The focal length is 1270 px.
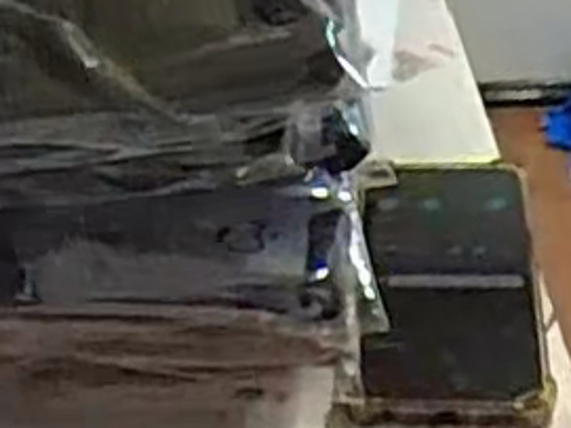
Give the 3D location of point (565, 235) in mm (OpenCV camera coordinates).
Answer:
(433, 32, 2021)

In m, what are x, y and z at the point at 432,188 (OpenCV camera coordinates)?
(0.068, -0.012, 0.595)

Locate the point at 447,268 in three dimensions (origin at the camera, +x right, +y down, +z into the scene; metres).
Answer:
(0.069, 0.023, 0.550)

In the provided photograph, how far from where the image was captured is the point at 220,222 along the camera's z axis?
0.419m

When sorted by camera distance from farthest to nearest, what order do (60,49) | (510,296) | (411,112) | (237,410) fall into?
1. (411,112)
2. (510,296)
3. (237,410)
4. (60,49)

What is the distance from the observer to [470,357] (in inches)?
20.68

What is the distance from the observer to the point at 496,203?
0.583m

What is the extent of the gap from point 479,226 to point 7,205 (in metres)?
0.235

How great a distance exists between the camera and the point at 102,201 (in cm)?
41.0

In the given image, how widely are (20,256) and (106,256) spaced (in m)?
0.030

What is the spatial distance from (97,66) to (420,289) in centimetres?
19.4

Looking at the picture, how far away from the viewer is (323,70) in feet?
1.306

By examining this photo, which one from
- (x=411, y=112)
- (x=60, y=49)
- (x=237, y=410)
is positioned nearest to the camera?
(x=60, y=49)

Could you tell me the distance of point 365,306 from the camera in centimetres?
45.0

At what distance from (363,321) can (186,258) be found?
67 millimetres

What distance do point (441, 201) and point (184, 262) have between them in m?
0.193

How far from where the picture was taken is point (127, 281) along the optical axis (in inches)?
16.97

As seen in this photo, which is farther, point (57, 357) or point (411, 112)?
point (411, 112)

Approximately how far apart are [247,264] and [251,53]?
0.072 m

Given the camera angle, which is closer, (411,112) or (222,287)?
(222,287)

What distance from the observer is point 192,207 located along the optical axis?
41.3 cm

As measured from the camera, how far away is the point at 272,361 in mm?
460
